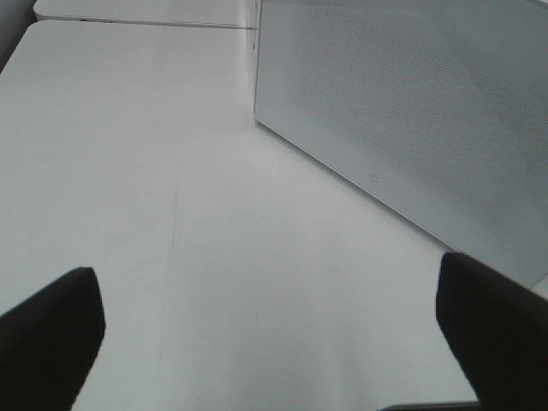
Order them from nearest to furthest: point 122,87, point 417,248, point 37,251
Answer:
point 37,251
point 417,248
point 122,87

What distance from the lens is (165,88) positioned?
57.2 cm

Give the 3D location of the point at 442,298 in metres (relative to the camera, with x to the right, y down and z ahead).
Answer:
(0.048, 0.031, 0.120)

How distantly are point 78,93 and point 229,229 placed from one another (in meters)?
0.290

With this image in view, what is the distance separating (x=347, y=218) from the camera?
45.3cm

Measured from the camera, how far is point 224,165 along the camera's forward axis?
48.9 centimetres

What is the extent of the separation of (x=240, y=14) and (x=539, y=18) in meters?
0.560

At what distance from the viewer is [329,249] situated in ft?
1.395

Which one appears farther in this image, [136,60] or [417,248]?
[136,60]

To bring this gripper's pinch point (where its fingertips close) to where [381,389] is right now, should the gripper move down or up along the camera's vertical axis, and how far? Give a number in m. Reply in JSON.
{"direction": "down", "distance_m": 0.131}

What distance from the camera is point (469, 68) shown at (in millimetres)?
273

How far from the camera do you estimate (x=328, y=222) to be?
0.448m

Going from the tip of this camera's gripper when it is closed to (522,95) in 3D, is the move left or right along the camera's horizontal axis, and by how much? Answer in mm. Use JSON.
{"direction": "right", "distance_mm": 149}

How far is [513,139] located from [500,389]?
0.217m

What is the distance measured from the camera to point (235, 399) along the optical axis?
329 millimetres

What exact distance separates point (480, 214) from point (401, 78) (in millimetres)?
118

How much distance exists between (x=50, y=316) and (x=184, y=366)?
0.899 feet

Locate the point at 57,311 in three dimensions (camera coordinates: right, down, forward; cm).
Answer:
(-4.9, 2.8, 9.8)

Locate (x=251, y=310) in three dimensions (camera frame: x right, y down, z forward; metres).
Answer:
(-0.019, 0.110, 0.377)

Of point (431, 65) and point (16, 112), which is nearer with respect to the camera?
point (431, 65)

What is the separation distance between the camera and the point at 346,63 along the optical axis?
0.361 meters

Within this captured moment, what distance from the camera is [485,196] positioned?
1.002 feet

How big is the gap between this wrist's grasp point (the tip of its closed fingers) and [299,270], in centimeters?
29.2

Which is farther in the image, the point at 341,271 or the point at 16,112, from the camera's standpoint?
the point at 16,112

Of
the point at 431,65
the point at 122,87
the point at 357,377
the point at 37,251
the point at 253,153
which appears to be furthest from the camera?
the point at 122,87

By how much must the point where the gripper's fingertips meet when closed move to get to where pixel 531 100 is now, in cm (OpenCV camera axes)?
(15.2, -8.2, 13.0)

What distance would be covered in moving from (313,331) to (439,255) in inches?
6.20
